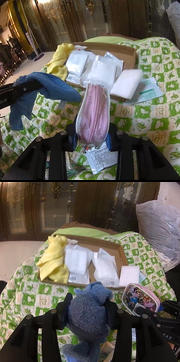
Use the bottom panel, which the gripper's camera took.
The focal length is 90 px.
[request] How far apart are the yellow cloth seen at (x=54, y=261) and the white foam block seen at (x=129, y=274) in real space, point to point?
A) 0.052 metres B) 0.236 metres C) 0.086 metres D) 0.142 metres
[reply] B) 0.236 metres
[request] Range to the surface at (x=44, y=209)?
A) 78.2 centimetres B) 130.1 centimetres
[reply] A) 78.2 centimetres
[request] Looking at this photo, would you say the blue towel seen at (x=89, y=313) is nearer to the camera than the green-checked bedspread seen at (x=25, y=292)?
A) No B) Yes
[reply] B) Yes
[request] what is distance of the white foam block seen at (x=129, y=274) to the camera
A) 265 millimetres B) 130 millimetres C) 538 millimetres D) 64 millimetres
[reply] A) 265 millimetres
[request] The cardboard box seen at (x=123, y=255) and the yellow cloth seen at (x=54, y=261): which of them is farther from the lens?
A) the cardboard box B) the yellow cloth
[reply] A) the cardboard box
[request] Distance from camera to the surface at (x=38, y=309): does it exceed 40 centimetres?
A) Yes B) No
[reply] B) No
